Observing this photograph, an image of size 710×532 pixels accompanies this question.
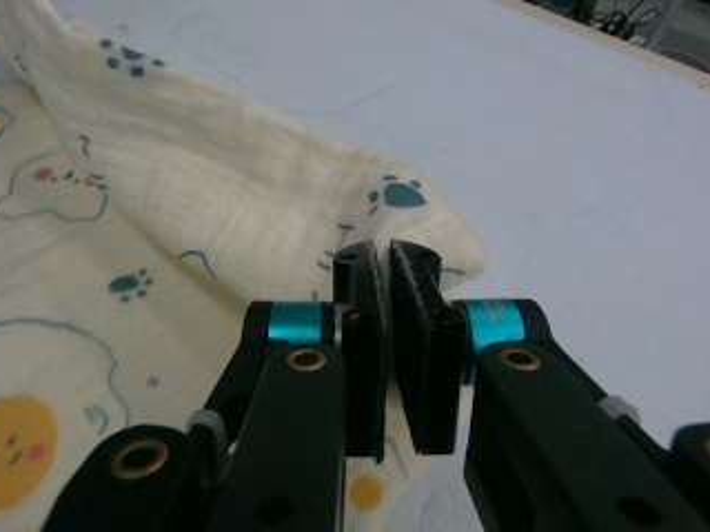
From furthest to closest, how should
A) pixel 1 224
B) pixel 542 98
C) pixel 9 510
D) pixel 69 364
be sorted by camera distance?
1. pixel 542 98
2. pixel 1 224
3. pixel 69 364
4. pixel 9 510

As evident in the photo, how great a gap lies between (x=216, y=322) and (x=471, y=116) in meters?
0.187

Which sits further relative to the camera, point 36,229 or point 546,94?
point 546,94

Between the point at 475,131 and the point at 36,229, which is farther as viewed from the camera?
the point at 475,131

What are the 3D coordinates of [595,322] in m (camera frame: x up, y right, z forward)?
(-0.022, 0.093, 0.192)

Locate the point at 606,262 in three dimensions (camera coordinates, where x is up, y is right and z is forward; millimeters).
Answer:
(1, 109, 213)

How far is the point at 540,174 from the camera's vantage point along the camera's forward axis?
0.248m

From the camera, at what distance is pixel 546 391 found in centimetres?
6.4

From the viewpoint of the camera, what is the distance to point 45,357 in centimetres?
15.8

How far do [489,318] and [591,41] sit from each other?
1.171ft

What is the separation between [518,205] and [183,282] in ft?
0.508

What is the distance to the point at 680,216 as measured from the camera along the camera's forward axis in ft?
0.780

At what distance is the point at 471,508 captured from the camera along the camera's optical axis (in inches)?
5.65

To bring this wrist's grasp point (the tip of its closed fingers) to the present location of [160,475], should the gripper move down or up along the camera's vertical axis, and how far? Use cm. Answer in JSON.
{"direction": "down", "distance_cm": 1.6}

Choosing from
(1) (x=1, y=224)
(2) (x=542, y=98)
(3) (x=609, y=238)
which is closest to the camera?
(1) (x=1, y=224)

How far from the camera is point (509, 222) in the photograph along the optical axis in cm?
22.3

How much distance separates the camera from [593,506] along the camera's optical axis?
0.047m

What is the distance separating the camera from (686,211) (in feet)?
0.790

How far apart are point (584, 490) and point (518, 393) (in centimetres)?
1.6

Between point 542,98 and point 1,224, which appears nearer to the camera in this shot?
point 1,224

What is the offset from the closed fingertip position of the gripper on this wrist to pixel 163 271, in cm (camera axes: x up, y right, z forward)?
(0.4, -7.9, 7.2)

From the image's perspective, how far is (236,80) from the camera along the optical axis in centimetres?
27.7

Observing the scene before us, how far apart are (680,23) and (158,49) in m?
2.431

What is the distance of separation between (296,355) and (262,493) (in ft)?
0.079

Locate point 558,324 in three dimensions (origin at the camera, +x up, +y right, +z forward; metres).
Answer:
(-0.023, 0.078, 0.189)

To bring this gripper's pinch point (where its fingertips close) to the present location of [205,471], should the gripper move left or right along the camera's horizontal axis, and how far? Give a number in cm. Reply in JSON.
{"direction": "left", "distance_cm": 2.1}

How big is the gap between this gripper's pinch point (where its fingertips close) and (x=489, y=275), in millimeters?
103
